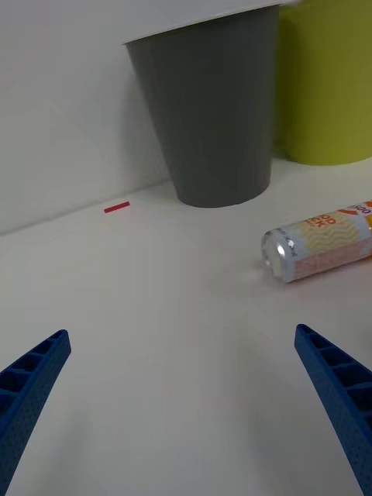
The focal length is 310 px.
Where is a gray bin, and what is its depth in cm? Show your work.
Location: (213, 116)
Endpoints: (201, 21), (249, 199)
Span in the image = √((249 − 201)² + (199 − 21)²) = 184 px
Real span ≈ 23.1 cm
Distance = focal length × real span ÷ span in the image = 310 × 23.1 ÷ 184 = 38.9 cm
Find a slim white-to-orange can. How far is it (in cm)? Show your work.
Location: (321, 245)
Endpoints: (313, 218), (329, 269)
Span in the image = √((329 − 313)² + (269 − 218)²) = 53 px
Real span ≈ 5.0 cm
Distance = focal length × real span ÷ span in the image = 310 × 5.0 ÷ 53 = 29.2 cm
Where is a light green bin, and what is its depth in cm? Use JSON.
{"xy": [325, 85], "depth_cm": 42.7}
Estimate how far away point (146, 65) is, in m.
0.359
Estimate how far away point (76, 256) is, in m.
0.425
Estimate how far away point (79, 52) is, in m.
0.446
